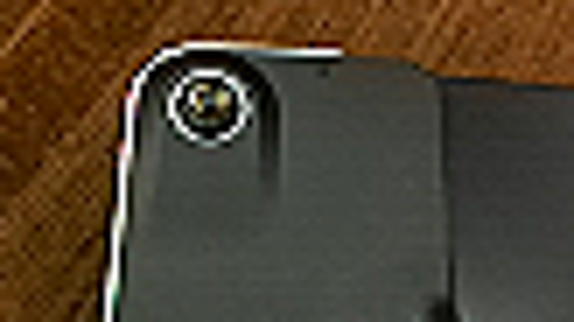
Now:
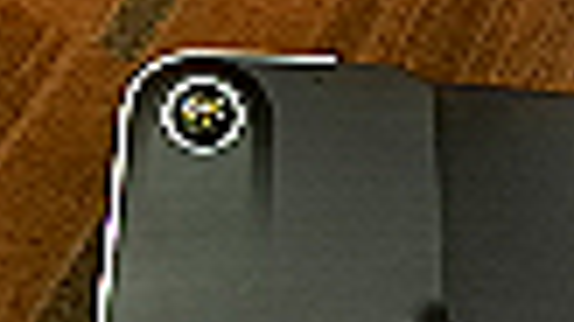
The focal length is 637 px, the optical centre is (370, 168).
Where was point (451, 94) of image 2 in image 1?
[457, 87]
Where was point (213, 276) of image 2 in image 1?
[220, 269]
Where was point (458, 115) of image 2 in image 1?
[464, 109]
